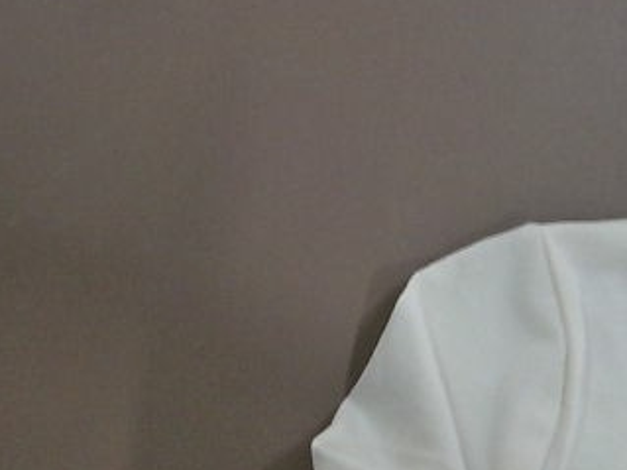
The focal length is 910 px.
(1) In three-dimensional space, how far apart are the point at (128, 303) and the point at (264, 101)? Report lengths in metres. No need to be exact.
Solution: 0.08
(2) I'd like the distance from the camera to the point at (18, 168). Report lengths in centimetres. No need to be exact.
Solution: 29
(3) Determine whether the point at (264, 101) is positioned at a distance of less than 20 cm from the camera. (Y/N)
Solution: N
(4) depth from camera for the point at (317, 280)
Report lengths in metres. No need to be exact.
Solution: 0.30
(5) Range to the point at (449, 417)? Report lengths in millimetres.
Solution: 286
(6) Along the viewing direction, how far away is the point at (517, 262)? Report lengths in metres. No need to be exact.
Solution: 0.31
